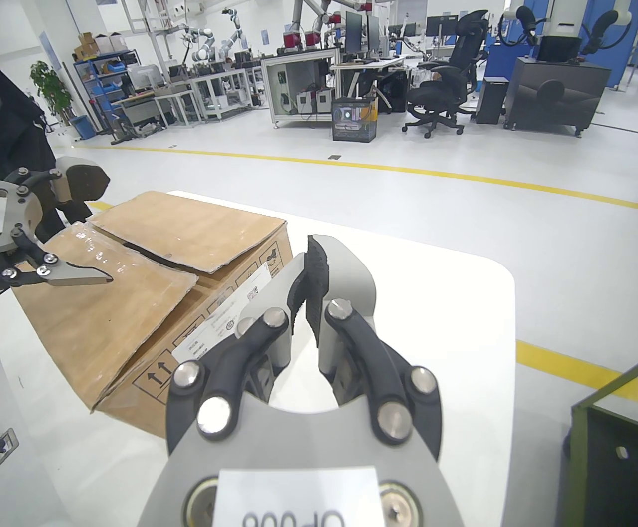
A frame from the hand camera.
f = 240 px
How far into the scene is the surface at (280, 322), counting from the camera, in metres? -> Approx. 0.083 m.
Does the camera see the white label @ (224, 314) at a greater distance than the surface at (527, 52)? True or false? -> False.
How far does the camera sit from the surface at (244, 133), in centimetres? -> Approx. 352.1 cm.
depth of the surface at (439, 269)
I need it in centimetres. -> Approx. 41.3 cm.
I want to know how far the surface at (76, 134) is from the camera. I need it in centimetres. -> Approx. 456.6 cm.
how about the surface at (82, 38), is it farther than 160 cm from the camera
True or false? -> True.
